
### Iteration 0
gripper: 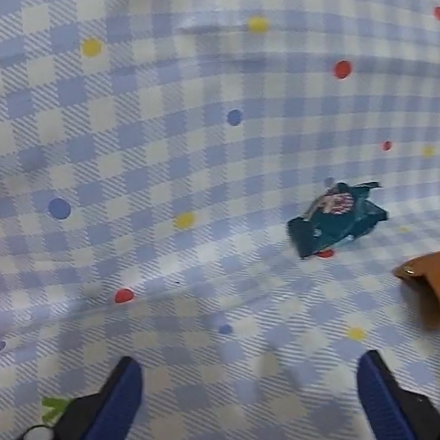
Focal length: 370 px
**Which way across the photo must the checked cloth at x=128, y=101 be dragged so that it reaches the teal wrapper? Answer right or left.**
Right

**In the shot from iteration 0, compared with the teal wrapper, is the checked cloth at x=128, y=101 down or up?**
Up


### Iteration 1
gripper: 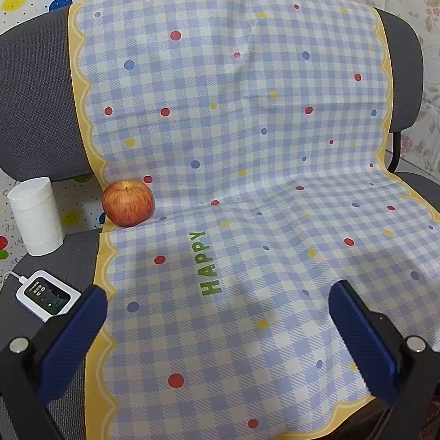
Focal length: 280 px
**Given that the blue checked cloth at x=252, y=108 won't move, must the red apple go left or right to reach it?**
Right

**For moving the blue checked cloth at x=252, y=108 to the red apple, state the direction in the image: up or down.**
Down

